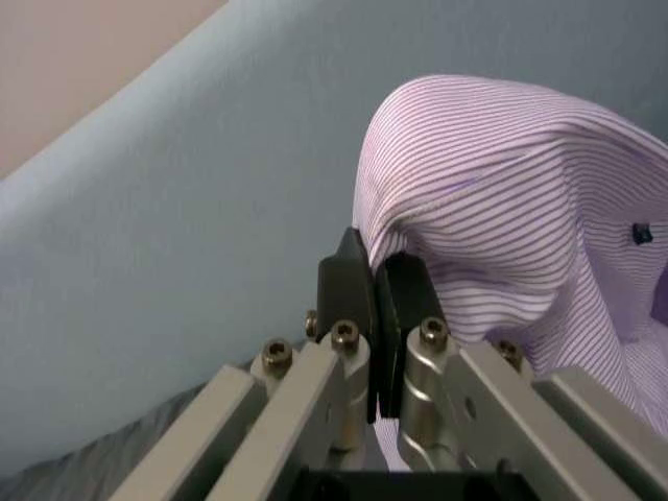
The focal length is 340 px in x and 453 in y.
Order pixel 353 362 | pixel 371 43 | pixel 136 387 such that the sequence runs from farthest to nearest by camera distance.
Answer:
1. pixel 136 387
2. pixel 371 43
3. pixel 353 362

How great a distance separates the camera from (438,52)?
40.6 centimetres

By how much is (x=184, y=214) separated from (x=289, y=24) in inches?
9.75

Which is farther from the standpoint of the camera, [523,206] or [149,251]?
[149,251]

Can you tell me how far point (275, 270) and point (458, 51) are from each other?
1.129ft

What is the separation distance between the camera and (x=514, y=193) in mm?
105

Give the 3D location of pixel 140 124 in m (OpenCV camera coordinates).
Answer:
(-0.249, -0.125, 0.441)

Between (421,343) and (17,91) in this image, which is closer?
(421,343)

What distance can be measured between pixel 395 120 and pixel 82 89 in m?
0.588

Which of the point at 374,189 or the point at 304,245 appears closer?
the point at 374,189

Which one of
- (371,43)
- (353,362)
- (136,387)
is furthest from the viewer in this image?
(136,387)

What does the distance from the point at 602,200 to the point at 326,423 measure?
4.60 inches

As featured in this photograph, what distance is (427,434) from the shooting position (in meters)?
0.094

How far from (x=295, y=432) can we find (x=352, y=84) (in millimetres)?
401

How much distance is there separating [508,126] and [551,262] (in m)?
0.036

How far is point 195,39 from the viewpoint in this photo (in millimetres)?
432

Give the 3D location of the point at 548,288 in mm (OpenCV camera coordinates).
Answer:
(75, 9, 116)

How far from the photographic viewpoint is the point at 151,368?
629 mm

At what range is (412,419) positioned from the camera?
0.310 ft

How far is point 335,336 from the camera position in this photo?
91 mm

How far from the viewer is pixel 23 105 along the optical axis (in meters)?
0.519

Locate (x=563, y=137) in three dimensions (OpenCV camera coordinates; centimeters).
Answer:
(7.3, -2.7, 10.5)

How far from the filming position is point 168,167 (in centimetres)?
45.8
